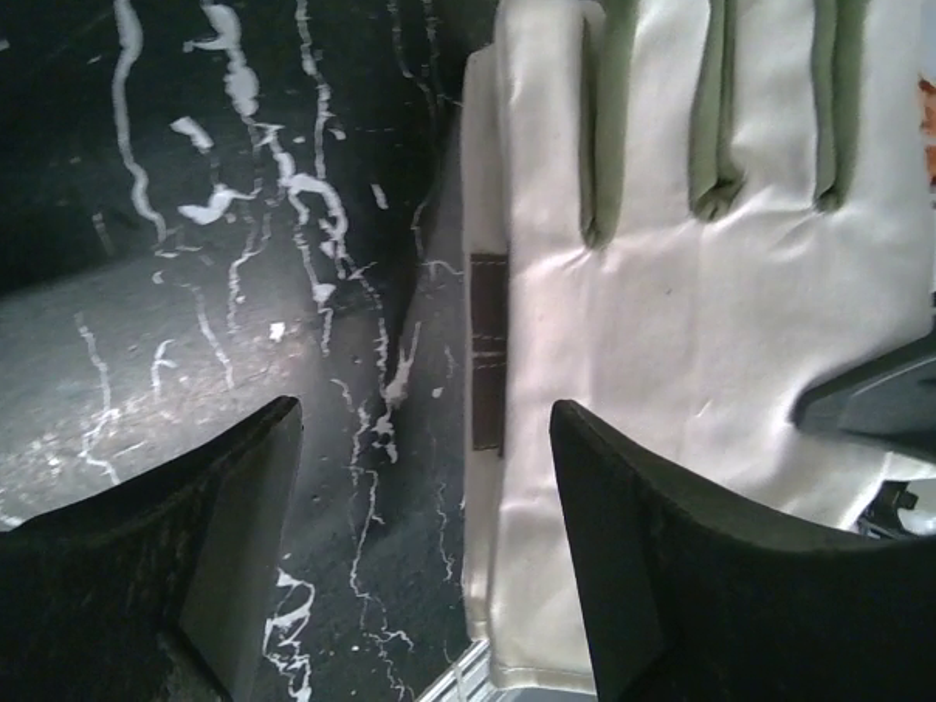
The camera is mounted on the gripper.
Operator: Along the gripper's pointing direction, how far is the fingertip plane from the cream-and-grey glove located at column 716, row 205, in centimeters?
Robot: 6.8 cm.
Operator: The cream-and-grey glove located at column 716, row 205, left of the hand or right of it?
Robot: Right.
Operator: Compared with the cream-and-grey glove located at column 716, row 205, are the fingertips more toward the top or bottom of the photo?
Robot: Bottom.
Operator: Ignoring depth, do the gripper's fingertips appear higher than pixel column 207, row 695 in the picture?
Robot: Yes.
